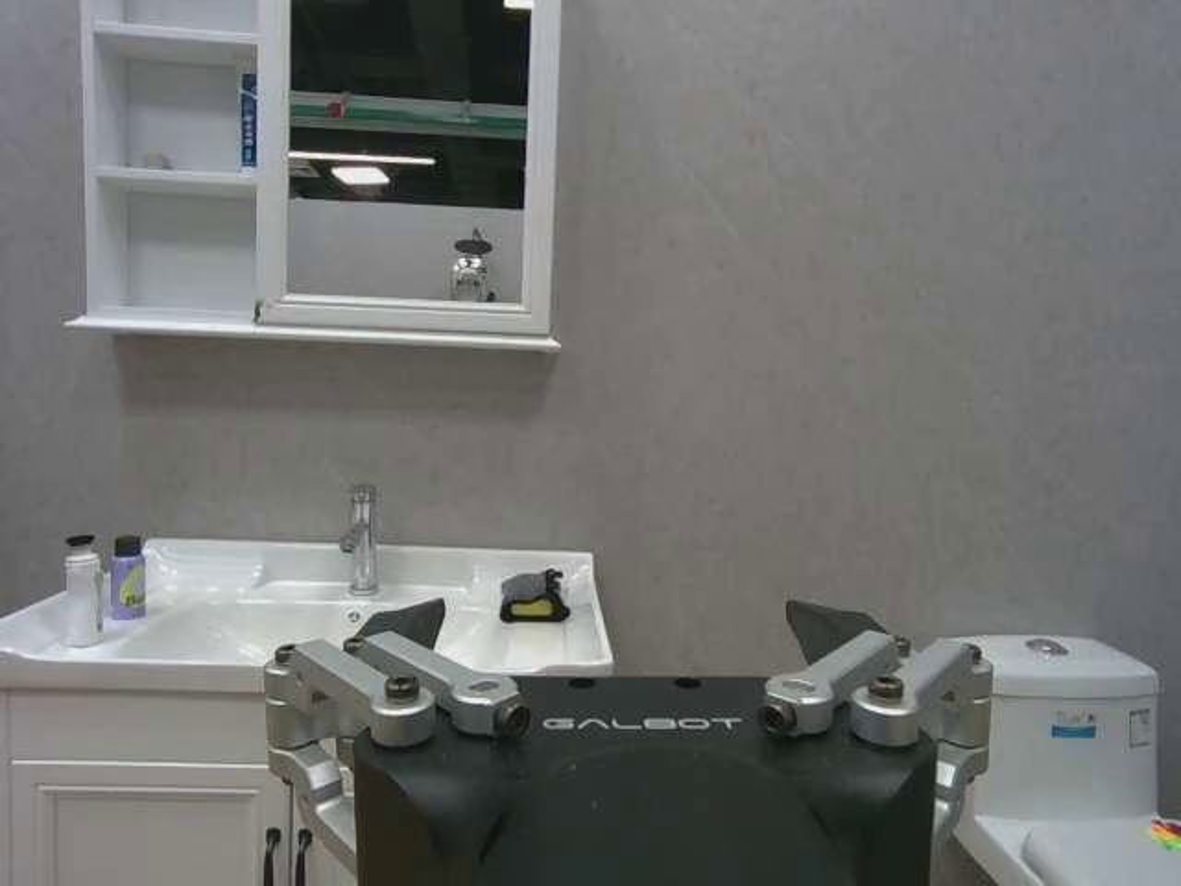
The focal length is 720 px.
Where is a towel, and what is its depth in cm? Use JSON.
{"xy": [534, 598], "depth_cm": 113.7}
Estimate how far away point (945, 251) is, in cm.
132.1
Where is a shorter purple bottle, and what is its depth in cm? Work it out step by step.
Position in the image: (124, 580)
Edge pixels: (127, 536), (127, 619)
Size in pixels = 619 - 536 = 83 px
Actual size ≈ 12.6 cm
Depth = focal length × actual size / size in pixels = 720 × 12.6 / 83 = 109.3 cm
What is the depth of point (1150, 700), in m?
1.248
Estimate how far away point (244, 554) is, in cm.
127.3
